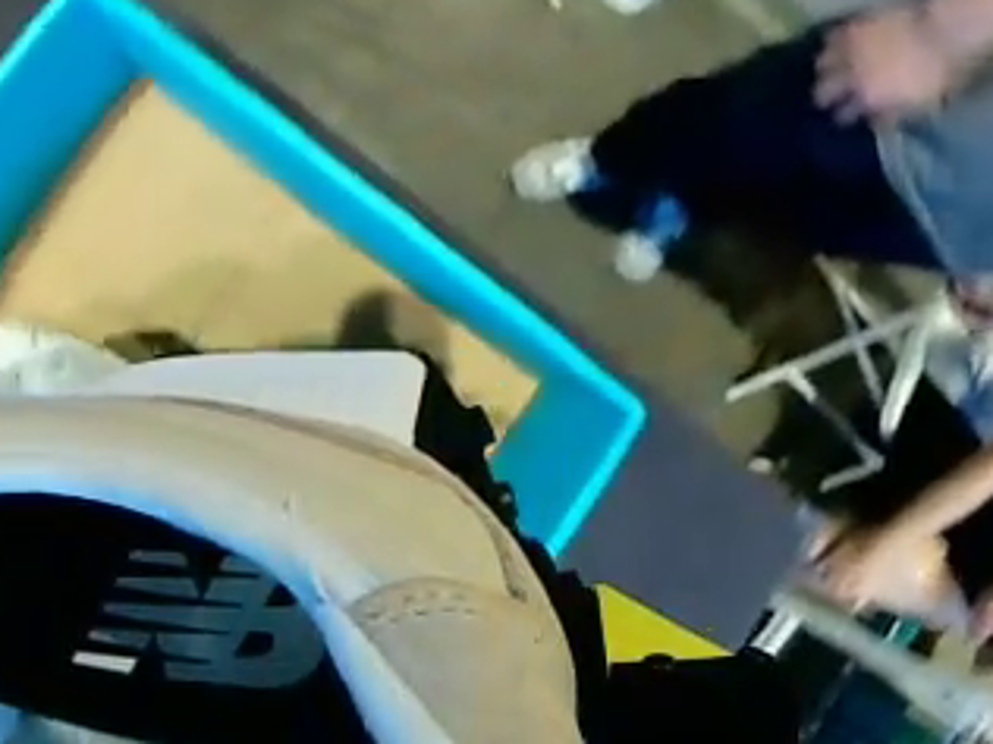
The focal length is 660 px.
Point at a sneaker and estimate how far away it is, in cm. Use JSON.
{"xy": [557, 171], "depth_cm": 121.0}
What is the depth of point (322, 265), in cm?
40.6
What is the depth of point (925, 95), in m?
0.486
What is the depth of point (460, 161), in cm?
121.5
